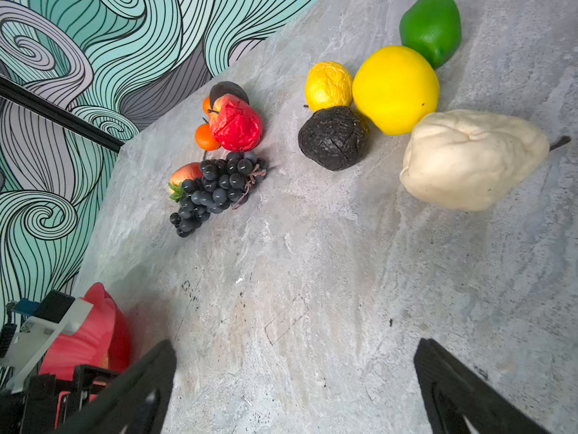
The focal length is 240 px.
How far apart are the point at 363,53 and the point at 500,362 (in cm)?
32.2

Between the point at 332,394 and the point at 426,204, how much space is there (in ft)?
0.56

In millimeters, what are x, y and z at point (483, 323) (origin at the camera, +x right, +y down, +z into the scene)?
(131, 67, 162)

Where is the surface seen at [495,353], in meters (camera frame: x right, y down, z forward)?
(0.133, 0.082, 0.154)

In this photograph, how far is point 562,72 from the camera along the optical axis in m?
0.18

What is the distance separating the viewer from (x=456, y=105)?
21.7cm

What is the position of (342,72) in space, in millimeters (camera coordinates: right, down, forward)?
(59, -147, 261)

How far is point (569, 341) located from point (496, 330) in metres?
0.03

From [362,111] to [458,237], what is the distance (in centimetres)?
13.0

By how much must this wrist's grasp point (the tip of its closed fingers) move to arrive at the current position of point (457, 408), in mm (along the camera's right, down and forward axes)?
(48, 4, -24)

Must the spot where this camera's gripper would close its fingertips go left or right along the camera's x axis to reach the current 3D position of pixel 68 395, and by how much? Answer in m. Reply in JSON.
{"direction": "left", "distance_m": 0.200}

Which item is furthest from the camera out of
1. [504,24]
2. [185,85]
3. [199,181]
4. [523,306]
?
[185,85]

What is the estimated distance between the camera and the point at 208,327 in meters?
0.31

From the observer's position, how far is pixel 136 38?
1.662 ft

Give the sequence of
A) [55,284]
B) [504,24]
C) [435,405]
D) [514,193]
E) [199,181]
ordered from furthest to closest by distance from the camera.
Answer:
[55,284] → [199,181] → [504,24] → [514,193] → [435,405]

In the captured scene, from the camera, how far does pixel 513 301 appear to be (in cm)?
15.6

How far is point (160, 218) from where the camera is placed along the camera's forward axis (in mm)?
475

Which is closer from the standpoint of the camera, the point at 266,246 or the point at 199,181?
the point at 266,246

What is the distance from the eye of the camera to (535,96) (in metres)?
0.18

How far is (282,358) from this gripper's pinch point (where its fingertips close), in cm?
16.3

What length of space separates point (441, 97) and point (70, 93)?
847 mm

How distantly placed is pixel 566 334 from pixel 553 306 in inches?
0.58

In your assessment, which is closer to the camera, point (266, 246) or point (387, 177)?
point (387, 177)

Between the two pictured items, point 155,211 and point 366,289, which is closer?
point 366,289

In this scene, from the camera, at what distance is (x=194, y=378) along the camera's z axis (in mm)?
295

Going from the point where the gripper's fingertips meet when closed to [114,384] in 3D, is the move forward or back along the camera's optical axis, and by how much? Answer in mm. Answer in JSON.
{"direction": "back", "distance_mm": 24}

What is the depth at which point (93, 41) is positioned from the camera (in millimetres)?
519
